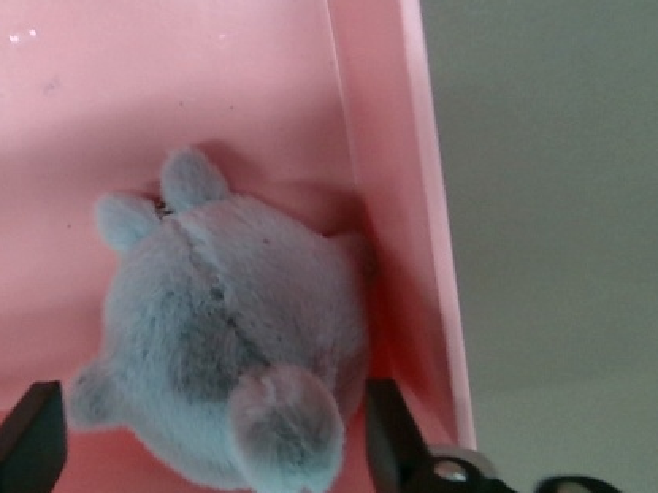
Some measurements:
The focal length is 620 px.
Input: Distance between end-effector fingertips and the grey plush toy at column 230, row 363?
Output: 1.1 centimeters.
